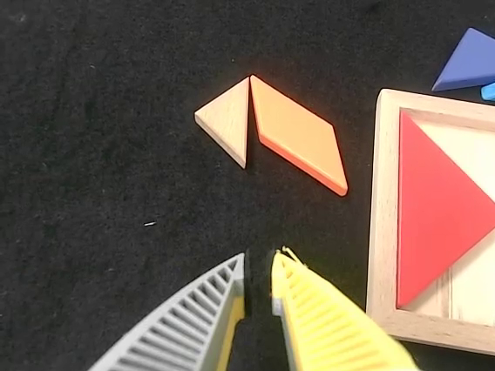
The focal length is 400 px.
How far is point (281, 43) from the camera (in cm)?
21.5
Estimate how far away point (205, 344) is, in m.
0.09
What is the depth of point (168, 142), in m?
0.19
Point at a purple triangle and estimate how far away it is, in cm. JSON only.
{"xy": [484, 59], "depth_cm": 20.9}
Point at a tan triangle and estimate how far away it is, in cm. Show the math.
Position in the image: (228, 120)
Edges: (195, 120), (246, 122)
Span in pixels = √((246 − 195)² + (122 − 120)²) = 51 px
Actual span ≈ 2.5 cm
Depth = focal length × actual span ÷ span in pixels = 400 × 2.5 ÷ 51 = 19.6 cm
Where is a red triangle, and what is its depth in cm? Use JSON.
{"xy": [440, 213], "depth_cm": 17.6}
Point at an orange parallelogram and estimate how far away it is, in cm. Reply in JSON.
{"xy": [296, 132], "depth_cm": 18.5}
